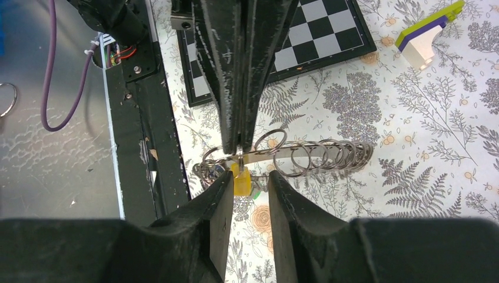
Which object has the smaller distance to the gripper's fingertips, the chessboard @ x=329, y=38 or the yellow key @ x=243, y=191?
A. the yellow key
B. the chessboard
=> A
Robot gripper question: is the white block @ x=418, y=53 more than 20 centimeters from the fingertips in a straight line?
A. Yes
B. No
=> A
